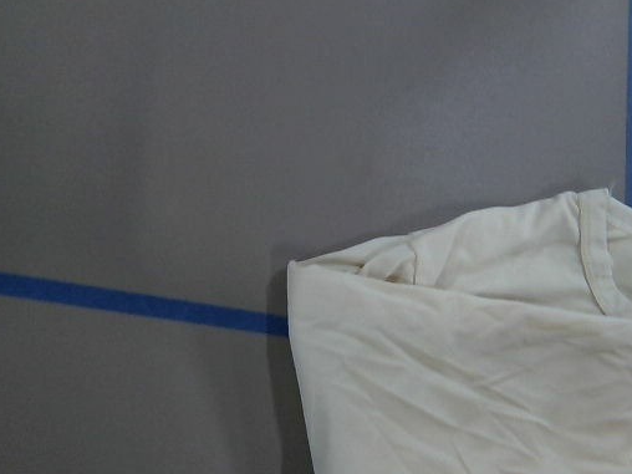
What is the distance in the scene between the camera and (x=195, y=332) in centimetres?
27.8

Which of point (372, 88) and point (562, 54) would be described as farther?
point (562, 54)

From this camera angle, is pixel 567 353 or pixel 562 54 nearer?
pixel 567 353

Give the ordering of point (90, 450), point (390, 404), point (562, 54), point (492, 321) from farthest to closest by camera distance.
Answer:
point (562, 54), point (492, 321), point (390, 404), point (90, 450)

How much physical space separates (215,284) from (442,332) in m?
0.119

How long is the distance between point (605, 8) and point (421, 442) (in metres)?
0.302

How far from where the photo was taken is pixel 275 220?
29.8cm

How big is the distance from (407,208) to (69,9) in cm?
20.0

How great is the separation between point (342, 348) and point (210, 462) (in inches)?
3.21

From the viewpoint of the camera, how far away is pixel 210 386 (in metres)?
0.276

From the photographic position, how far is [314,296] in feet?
0.947

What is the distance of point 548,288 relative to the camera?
0.327m

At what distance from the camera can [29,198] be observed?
27.1 centimetres

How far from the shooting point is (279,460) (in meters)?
0.277

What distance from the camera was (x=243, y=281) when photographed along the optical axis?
0.946 ft

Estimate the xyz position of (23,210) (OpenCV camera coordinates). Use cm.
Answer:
(-13.5, -1.2, 27.0)

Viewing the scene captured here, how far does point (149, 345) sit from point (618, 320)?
26.2cm

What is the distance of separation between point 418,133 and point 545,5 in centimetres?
13.0

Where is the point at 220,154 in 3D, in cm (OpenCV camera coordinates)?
(-4.9, -4.2, 29.7)

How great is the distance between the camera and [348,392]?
0.930 feet

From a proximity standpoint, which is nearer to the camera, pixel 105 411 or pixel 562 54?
pixel 105 411

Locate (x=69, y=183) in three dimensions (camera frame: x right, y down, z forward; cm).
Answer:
(-11.7, -2.5, 27.7)

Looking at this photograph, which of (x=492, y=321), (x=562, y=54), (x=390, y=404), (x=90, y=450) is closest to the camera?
(x=90, y=450)
